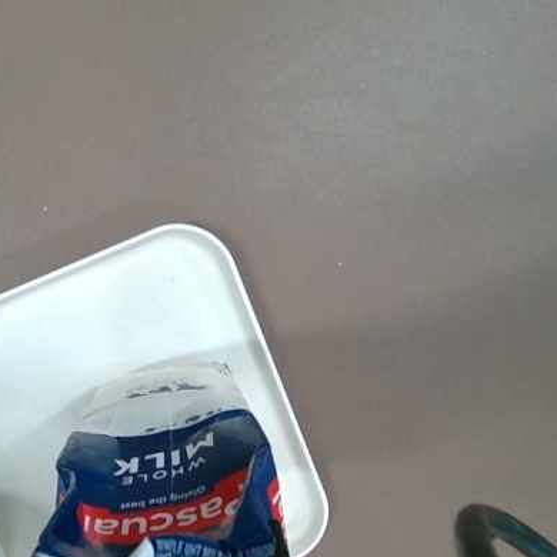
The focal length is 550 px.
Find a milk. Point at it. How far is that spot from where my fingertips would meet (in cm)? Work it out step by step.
Where the fingertips would meet: pixel (164, 546), depth ≈ 16.4 cm
Milk: pixel (169, 500), depth ≈ 12.8 cm
Forward = object depth - fingertip depth = 12.8 - 16.4 = -3.6 cm
Right of the fingertips ≈ 0.4 cm
Down from the fingertips ≈ -2.4 cm
Total distance = sqrt(forward^2 + right^2 + down^2) = sqrt((-3.6)^2 + 0.4^2 + (-2.4)^2) = 4.3 cm
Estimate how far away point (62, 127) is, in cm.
31.4
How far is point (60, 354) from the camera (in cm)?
33.1
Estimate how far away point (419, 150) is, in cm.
31.7
